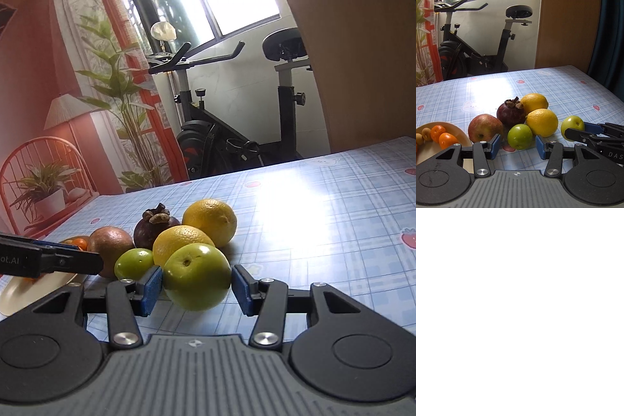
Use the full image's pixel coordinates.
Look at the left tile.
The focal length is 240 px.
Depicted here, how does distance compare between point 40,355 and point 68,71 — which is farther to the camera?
point 68,71

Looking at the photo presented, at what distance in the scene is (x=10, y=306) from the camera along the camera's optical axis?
239mm

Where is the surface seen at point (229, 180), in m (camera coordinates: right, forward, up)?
(0.042, 0.457, 0.052)

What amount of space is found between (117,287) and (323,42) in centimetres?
58.2

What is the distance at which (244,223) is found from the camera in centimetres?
29.7

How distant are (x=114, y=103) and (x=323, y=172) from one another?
999mm

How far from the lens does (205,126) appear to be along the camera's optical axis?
3.919 ft

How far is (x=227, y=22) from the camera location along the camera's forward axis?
118.9 centimetres

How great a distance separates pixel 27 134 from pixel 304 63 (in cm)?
111.7

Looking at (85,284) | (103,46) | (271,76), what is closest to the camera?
(85,284)

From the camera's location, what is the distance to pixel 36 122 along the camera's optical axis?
2.483 feet

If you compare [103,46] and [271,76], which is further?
[271,76]

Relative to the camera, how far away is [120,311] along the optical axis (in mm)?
69

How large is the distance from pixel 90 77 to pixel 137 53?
0.29 metres

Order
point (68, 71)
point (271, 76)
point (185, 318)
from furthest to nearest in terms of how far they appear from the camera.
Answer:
1. point (271, 76)
2. point (68, 71)
3. point (185, 318)

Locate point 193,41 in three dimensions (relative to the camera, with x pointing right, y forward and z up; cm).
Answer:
(-8.6, 140.1, 119.0)

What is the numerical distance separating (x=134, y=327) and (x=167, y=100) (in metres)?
1.57

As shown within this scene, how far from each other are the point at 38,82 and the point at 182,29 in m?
1.15

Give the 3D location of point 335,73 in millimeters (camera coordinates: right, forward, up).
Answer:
(288, 415, 299)

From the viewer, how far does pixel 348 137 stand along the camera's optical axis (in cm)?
47.9

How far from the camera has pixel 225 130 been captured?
1131mm

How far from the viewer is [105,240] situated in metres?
0.25

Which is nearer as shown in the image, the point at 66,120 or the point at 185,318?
the point at 185,318
